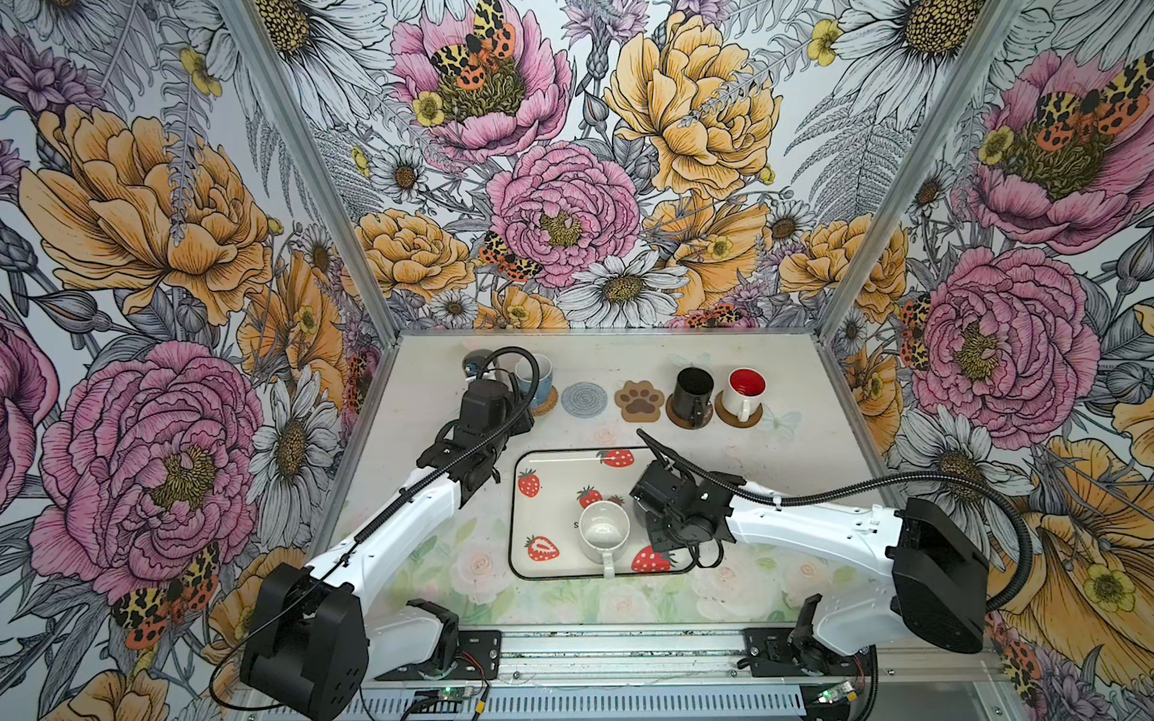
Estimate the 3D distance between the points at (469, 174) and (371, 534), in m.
0.755
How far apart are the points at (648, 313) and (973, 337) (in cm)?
68.8
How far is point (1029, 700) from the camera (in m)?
0.706
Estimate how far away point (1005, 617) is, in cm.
74.2
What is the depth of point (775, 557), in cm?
86.3
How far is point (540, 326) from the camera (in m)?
1.288
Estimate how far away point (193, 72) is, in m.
0.660
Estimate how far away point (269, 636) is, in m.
0.413
